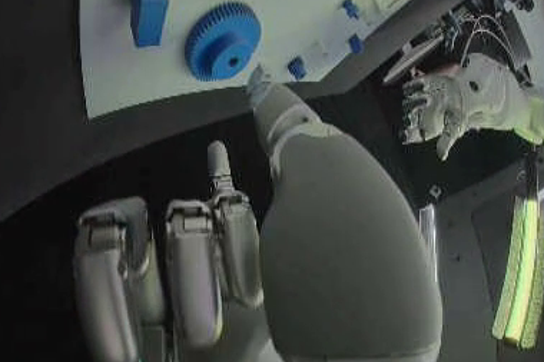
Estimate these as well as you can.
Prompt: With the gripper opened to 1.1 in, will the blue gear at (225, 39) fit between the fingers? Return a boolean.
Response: false

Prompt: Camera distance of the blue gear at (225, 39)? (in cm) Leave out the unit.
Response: 11.5

